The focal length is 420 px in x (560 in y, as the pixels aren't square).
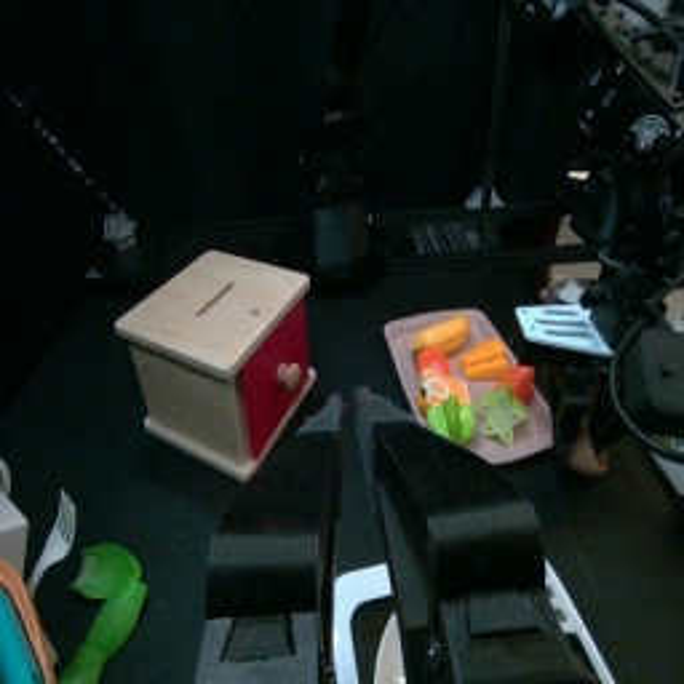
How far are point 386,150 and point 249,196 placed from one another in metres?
0.281

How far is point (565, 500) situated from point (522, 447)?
0.171ft

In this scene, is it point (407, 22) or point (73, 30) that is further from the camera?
point (407, 22)

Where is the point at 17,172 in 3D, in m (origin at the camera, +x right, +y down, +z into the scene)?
(-0.405, -0.161, 0.514)

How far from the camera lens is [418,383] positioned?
0.476 metres

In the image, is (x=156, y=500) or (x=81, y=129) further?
(x=81, y=129)

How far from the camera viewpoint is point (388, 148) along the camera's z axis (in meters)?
0.844

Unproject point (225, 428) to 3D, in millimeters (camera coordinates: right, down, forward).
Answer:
(-109, 58, 389)

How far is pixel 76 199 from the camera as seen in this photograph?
2.062ft

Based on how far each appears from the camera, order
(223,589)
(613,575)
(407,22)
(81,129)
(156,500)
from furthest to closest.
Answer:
(407,22) → (81,129) → (156,500) → (613,575) → (223,589)

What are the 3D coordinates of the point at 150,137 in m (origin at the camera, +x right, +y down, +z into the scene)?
(-0.336, -0.271, 0.725)

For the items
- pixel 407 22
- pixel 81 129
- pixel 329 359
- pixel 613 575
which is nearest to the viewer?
pixel 613 575

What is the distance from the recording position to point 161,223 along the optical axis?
2.568 feet

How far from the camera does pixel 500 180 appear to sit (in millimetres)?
905

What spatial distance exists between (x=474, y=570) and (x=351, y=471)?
342mm

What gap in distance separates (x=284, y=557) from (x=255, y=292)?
368mm

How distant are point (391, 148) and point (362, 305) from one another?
356 mm

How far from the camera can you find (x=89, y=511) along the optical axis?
0.383 m

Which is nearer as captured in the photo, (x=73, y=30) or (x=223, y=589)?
(x=223, y=589)

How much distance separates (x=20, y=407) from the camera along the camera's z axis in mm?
482

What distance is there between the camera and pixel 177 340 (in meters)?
0.371

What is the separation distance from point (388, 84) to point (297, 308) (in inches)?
20.46

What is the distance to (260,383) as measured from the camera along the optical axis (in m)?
0.390
